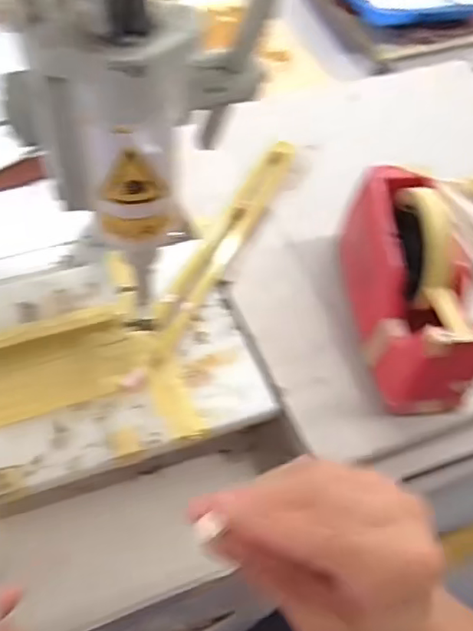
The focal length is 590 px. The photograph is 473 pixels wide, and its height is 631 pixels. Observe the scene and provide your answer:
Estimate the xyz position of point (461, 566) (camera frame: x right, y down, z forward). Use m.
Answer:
(0.489, 0.560, 1.263)

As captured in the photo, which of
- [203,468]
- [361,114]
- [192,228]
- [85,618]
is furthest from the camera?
[361,114]

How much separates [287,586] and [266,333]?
0.30 metres

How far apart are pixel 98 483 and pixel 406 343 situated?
285 millimetres

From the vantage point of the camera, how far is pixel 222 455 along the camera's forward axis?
52.5 centimetres

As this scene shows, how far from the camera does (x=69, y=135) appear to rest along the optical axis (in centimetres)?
33.5

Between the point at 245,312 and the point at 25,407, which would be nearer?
the point at 25,407

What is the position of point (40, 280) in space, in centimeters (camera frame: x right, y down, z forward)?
(-18.3, -2.9, 53.9)

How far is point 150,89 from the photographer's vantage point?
0.31m

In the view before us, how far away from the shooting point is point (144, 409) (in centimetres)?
47.1

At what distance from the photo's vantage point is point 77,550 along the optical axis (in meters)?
0.47

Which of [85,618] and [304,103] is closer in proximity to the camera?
[85,618]

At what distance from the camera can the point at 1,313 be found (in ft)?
1.69

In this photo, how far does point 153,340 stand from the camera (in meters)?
0.51

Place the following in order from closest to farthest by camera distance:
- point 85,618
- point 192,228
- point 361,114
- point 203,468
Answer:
point 85,618 < point 203,468 < point 192,228 < point 361,114

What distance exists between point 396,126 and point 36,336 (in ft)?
1.72

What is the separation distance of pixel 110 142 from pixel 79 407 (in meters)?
0.23

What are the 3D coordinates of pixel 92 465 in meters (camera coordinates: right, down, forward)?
(-0.115, 0.120, 0.448)

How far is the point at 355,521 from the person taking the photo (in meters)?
0.24

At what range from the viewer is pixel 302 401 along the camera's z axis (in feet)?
1.60

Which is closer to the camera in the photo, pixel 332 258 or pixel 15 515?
pixel 15 515

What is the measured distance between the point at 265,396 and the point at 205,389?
0.05 meters

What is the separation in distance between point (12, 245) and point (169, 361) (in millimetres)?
276
